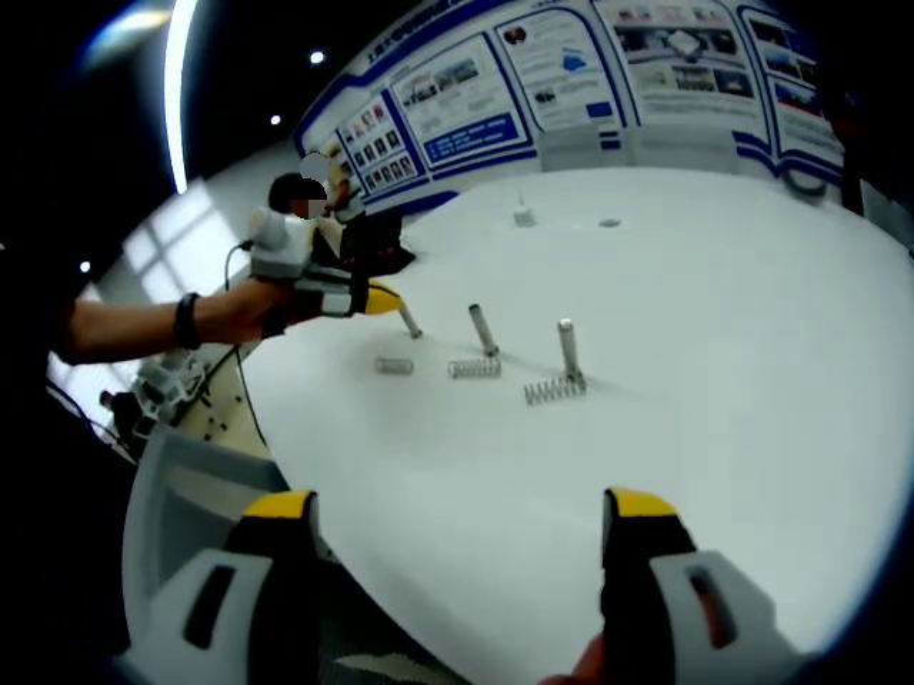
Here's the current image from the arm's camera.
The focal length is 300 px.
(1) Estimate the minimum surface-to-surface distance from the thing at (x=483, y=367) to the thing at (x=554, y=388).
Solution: ~38mm.
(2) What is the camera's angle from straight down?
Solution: ~55°.
